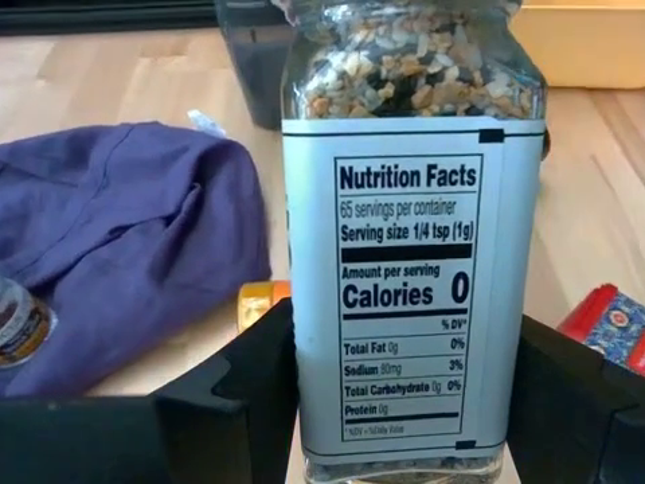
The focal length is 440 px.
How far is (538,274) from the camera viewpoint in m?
0.277

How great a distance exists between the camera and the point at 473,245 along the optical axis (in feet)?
0.235

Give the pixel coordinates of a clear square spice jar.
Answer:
(399, 202)

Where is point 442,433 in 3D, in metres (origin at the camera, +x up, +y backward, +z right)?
(-0.037, -0.083, 0.024)

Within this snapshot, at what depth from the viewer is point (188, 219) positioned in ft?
0.955

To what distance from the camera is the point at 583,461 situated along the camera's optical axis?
0.209ft

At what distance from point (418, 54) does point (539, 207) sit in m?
0.286

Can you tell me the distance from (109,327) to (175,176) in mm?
117

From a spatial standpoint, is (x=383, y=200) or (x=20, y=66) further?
(x=20, y=66)

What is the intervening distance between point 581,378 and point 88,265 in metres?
0.284

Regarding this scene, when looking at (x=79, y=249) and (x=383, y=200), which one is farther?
(x=79, y=249)

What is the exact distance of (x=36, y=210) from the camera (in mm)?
316

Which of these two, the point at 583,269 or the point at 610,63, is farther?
the point at 610,63

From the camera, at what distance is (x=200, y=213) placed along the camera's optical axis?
0.971 ft

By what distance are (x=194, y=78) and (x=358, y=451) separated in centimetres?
41.2

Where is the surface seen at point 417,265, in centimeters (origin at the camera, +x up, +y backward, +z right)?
(-0.4, -7.3, 1.6)

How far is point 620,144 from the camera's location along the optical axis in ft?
1.133

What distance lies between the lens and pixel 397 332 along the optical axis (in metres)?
0.077
